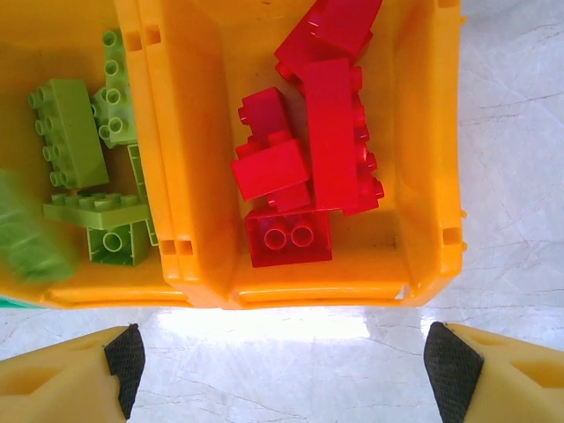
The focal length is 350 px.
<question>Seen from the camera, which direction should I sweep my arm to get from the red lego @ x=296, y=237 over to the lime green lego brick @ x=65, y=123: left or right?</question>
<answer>left</answer>
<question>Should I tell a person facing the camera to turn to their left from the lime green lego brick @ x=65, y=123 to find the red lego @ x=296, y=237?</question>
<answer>yes</answer>
